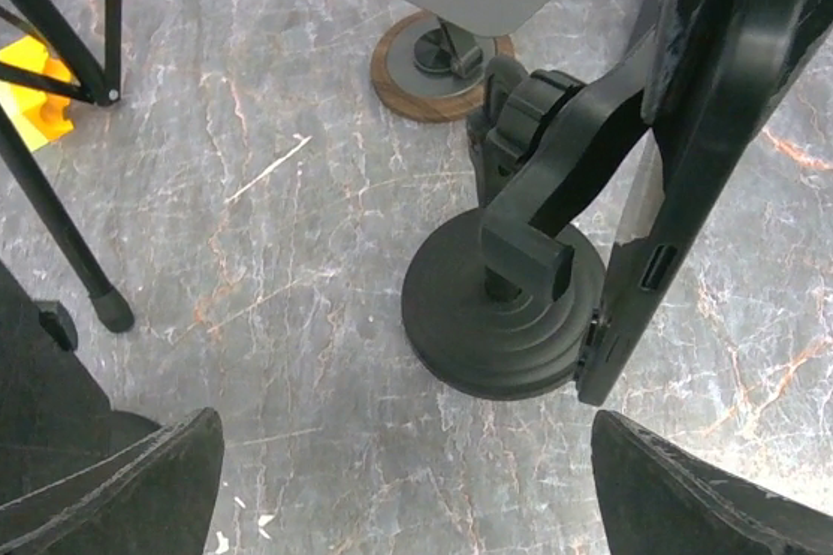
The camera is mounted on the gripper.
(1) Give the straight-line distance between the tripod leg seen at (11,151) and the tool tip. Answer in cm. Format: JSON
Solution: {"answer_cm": 28.0}
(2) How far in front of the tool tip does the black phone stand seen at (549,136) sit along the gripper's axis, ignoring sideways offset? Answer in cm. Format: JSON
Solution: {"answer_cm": 6.3}
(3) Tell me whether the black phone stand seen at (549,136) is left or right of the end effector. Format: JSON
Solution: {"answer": "right"}
